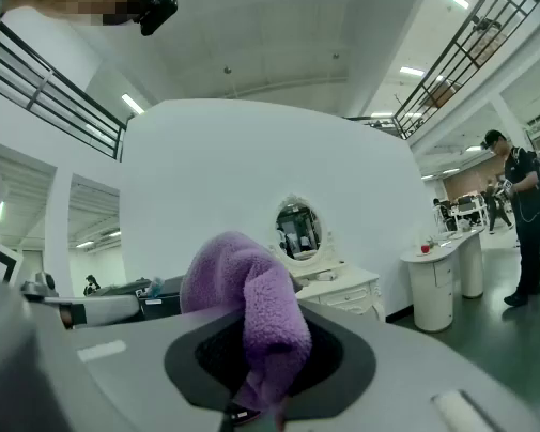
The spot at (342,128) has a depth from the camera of 5.7 feet.
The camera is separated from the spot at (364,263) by 4.8 feet.
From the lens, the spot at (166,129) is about 6.2 feet away.
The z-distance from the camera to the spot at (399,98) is 10.8 feet.
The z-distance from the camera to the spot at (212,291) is 0.4 feet.
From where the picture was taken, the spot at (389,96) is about 11.5 feet away.
